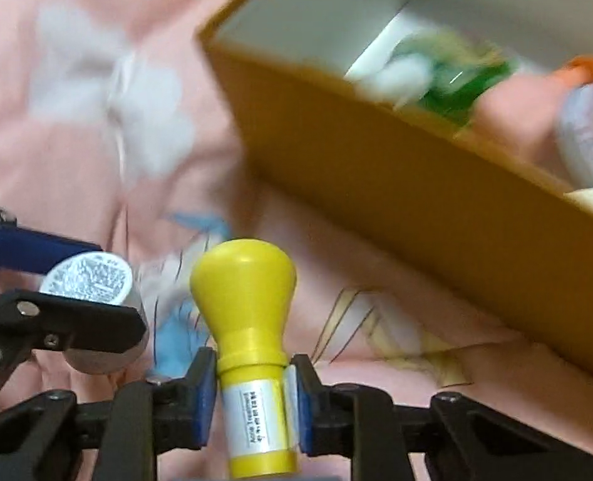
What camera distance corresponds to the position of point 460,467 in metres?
0.065

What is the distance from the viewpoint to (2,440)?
0.065 meters

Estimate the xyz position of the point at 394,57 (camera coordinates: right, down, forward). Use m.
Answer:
(0.056, -0.101, 0.243)

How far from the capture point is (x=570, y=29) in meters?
0.271

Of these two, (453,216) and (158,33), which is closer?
(453,216)

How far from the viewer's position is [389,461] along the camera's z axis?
6.7 centimetres

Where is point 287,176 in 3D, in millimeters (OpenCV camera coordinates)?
(-5, -35, 253)

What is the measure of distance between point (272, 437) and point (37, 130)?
214 mm

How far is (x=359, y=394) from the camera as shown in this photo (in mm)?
96

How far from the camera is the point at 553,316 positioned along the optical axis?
0.186 meters

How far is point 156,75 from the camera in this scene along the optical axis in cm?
28.1

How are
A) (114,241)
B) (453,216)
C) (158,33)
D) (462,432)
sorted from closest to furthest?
(462,432), (453,216), (114,241), (158,33)

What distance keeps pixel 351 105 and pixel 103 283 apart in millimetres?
111

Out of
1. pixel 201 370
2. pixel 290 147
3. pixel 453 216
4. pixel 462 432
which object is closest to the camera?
pixel 462 432

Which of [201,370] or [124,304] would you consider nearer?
[201,370]

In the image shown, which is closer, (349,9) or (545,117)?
(545,117)

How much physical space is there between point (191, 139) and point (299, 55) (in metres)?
0.081

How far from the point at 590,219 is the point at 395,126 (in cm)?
7.4

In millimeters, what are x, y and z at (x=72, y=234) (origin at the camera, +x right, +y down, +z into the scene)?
(-117, -3, 228)

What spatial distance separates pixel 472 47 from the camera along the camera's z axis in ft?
0.835

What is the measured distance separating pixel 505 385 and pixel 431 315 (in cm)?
5.2

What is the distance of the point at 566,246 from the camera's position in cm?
14.6

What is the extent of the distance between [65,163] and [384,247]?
17.9 cm
